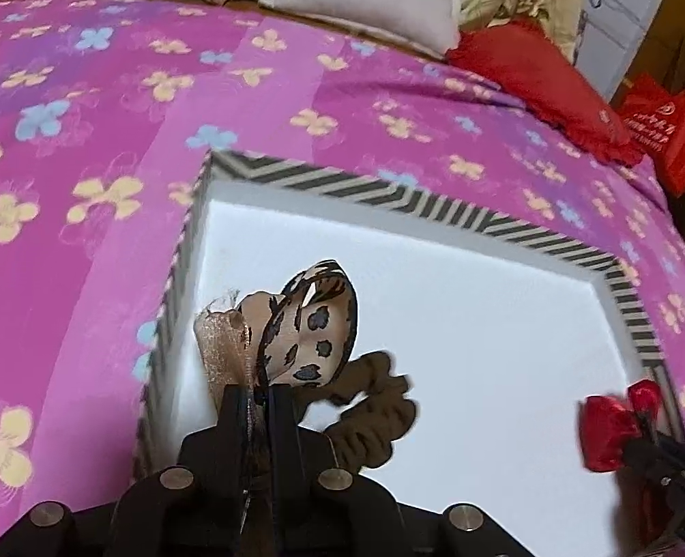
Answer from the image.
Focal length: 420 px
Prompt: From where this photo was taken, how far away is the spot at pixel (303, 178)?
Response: 22.7cm

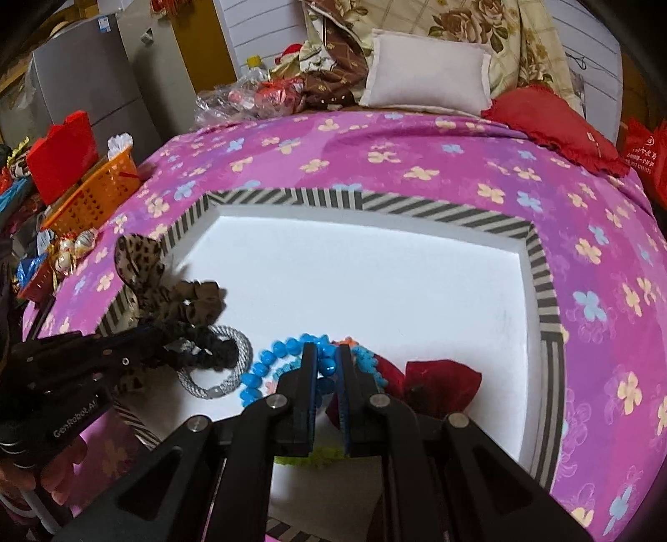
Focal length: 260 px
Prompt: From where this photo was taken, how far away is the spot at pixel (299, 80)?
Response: 69.3cm

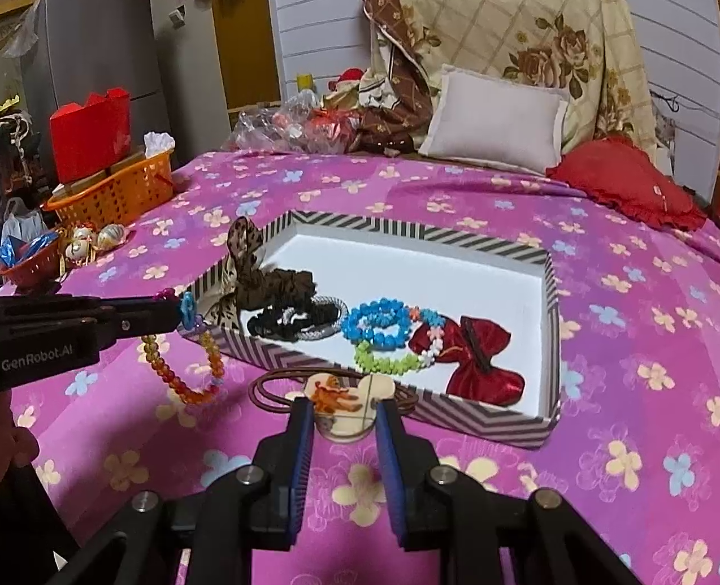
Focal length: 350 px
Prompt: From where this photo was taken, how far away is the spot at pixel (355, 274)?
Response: 37.2cm

